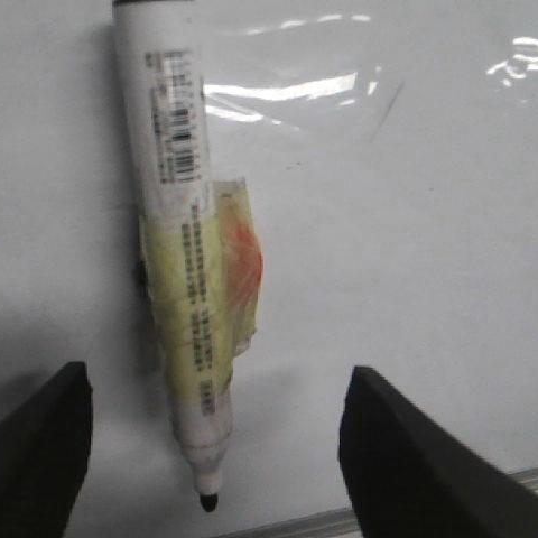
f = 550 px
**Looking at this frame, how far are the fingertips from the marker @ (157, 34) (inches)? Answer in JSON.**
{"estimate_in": 2.9}

